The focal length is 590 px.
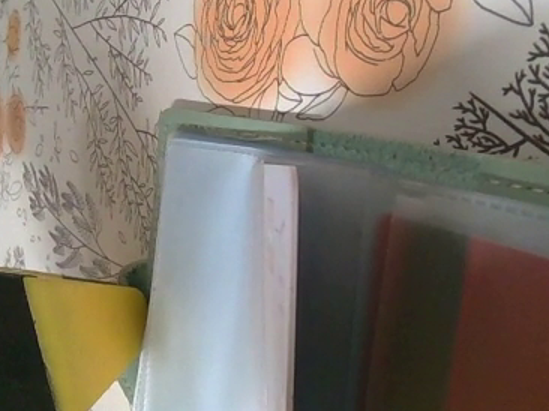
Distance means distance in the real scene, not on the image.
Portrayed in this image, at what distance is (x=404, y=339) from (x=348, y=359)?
0.01m

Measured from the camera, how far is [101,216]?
0.646 feet

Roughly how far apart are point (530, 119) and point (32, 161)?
220mm

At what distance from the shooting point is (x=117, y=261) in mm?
188

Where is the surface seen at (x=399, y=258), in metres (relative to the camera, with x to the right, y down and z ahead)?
(0.020, 0.009, 0.095)

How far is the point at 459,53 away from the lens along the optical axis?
3.54 inches

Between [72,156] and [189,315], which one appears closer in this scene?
[189,315]

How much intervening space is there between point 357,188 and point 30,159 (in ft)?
0.64

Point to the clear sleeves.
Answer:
(209, 309)

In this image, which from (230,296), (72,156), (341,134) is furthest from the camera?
(72,156)

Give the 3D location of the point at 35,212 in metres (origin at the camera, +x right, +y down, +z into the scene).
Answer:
(-0.104, 0.003, 0.254)

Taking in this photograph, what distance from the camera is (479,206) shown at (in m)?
0.09

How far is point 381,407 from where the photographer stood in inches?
3.87

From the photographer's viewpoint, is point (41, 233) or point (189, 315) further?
point (41, 233)

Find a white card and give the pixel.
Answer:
[278,294]

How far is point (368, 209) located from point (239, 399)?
56mm

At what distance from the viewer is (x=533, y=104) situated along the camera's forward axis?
8.1 centimetres

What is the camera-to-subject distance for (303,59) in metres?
0.12

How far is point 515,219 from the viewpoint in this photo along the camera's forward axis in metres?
0.08
